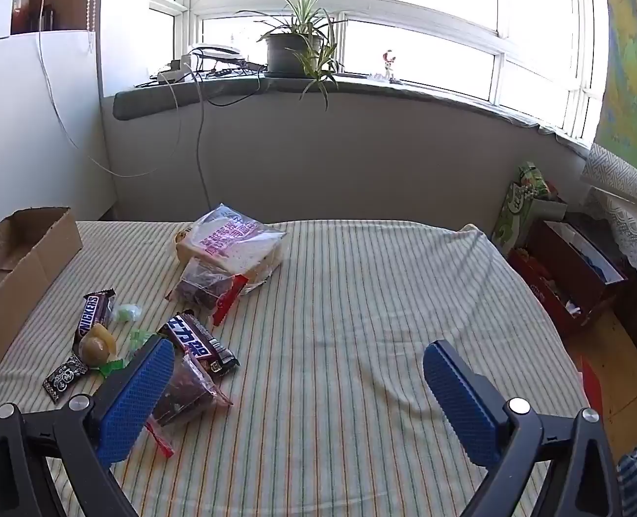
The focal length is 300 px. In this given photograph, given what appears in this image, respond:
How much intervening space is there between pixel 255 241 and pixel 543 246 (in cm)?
79.9

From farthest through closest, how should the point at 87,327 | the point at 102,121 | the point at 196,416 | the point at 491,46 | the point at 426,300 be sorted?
the point at 491,46 → the point at 102,121 → the point at 426,300 → the point at 87,327 → the point at 196,416

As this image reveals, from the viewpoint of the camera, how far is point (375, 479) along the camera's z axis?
16.3 cm

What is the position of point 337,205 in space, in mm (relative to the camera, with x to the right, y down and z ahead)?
(51, -139, 792)

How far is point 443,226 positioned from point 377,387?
74.1cm

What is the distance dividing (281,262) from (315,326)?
0.328ft

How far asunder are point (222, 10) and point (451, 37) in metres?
1.107

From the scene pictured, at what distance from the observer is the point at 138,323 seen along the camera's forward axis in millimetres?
258

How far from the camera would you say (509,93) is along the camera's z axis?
1264mm

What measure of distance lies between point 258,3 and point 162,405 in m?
1.506

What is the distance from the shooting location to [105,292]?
0.263 metres

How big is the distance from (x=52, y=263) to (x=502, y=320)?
0.548m

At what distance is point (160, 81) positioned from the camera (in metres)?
0.645

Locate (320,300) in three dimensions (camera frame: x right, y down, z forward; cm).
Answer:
(0.2, 4.3, 31.0)

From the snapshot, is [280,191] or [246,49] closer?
[280,191]

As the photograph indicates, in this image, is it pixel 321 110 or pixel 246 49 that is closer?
pixel 321 110

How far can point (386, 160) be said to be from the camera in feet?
2.400

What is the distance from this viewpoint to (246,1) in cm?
97.0

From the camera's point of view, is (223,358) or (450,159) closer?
(223,358)

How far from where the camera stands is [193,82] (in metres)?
0.582

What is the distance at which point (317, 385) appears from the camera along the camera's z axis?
22.7 centimetres

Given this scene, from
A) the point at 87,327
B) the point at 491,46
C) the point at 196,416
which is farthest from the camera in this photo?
the point at 491,46

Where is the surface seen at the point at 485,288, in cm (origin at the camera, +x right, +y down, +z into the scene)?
(20.7, 3.7, 33.1)
